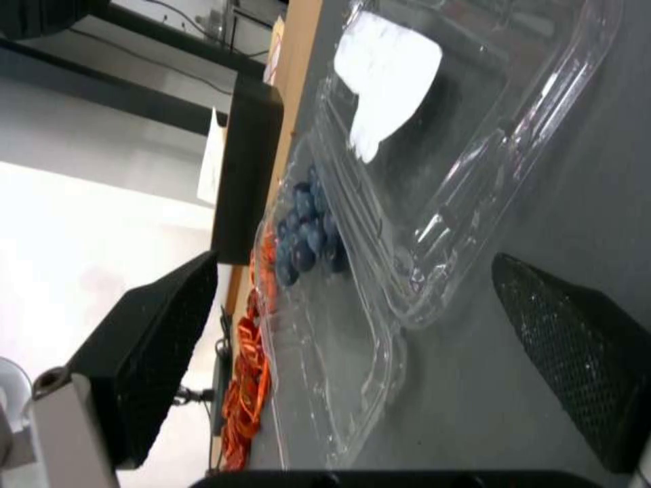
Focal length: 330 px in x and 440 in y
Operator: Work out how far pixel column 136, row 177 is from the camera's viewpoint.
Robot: It's roughly 67cm from the lens.
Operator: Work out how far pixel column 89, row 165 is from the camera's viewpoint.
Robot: It's roughly 65cm from the lens.
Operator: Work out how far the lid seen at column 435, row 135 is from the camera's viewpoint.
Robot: It's roughly 16cm from the lens.
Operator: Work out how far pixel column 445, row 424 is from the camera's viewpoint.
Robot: It's roughly 14cm from the lens.
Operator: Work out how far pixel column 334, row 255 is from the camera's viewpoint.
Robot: It's roughly 23cm from the lens.
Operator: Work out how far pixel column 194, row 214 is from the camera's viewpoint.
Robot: It's roughly 68cm from the lens.
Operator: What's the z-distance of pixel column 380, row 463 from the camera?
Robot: 18cm or so.
